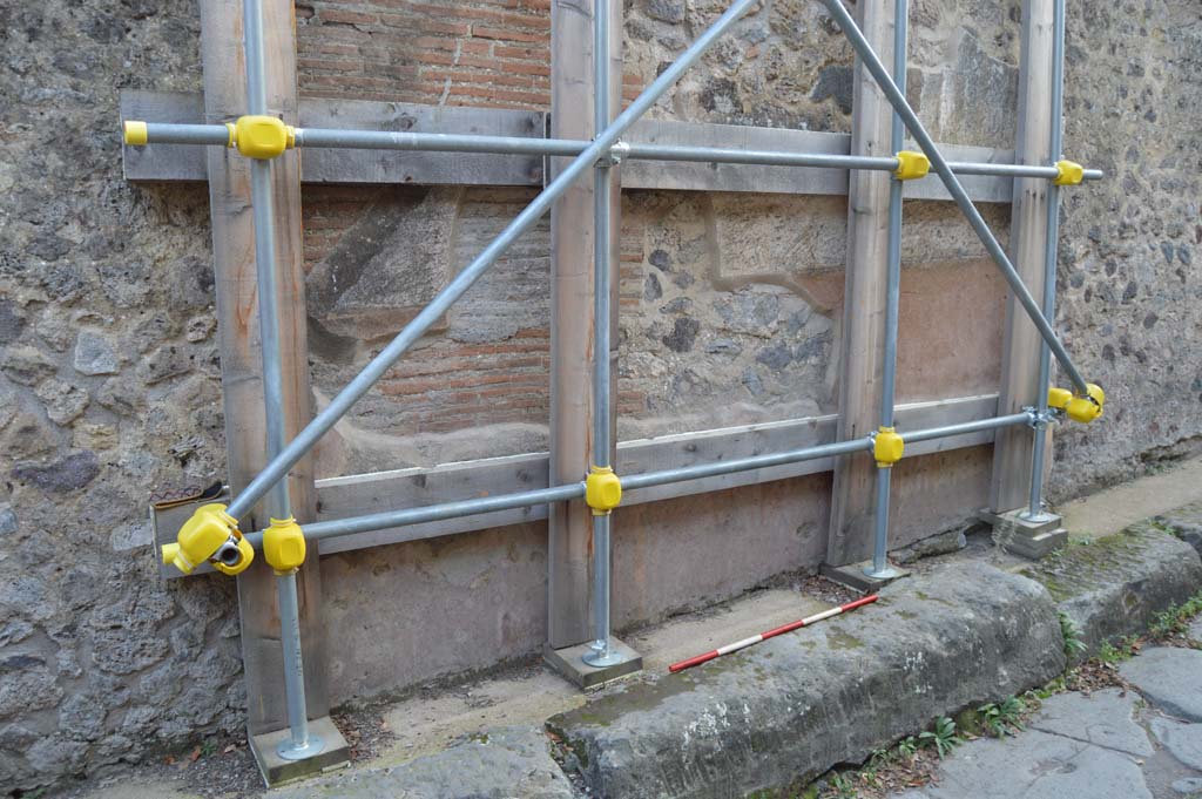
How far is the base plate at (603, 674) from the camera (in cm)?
307.6
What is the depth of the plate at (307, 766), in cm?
261.6
